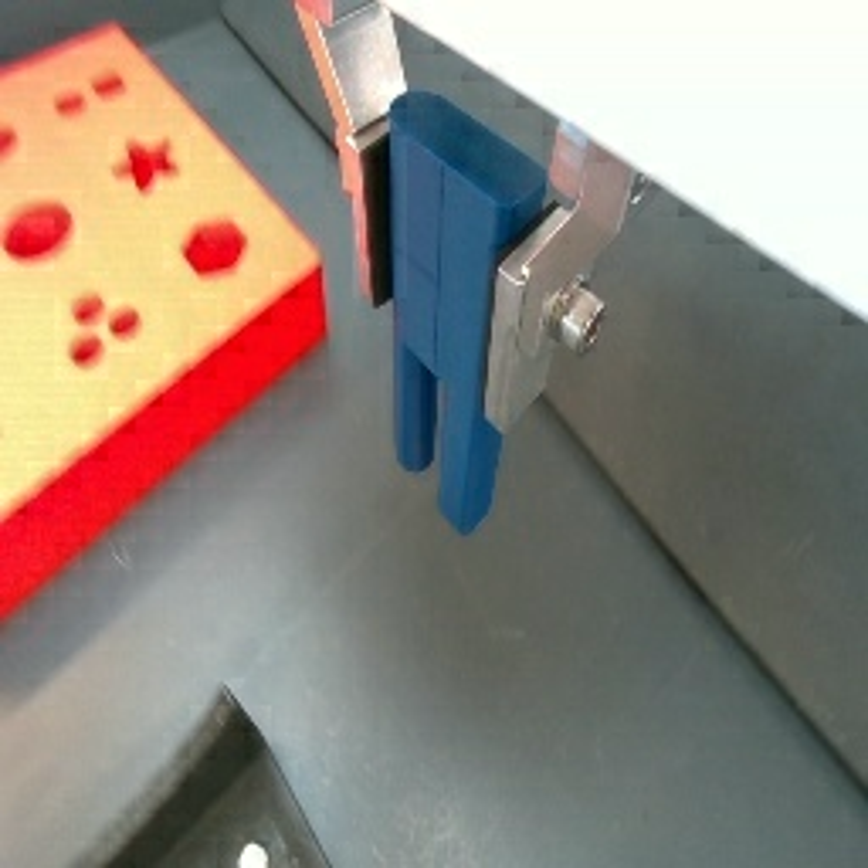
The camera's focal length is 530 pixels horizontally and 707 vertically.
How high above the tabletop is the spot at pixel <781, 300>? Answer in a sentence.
Its height is 8.9 cm.
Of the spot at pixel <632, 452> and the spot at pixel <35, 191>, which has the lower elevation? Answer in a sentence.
The spot at pixel <632, 452> is lower.
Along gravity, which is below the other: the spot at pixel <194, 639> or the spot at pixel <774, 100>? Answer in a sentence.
It's the spot at pixel <194, 639>.
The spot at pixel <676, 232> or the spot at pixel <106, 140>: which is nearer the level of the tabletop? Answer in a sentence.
It's the spot at pixel <106, 140>.
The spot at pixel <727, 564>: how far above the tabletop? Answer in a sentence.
Its height is 2.0 cm.
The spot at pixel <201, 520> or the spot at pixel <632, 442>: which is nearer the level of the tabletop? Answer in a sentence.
It's the spot at pixel <201, 520>.
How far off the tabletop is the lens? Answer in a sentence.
It's 26.4 cm up.
